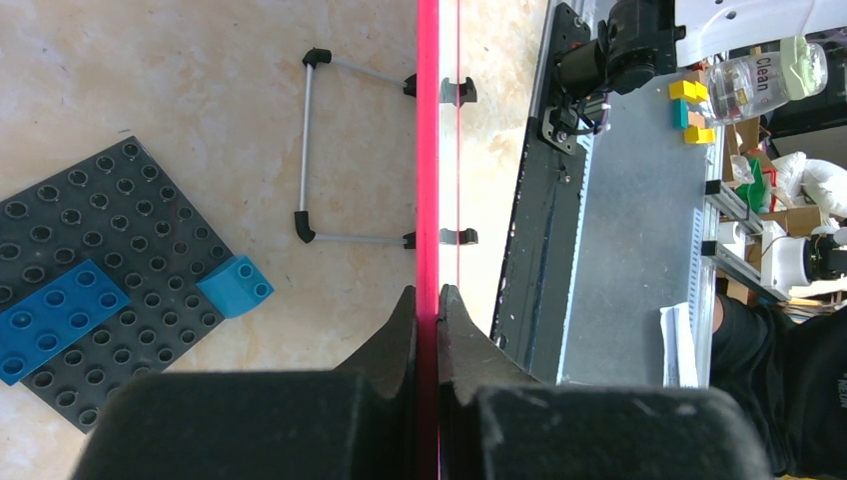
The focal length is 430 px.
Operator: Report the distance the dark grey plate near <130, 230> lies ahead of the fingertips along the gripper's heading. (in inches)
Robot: 3.7 inches
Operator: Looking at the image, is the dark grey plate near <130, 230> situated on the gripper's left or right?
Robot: Left
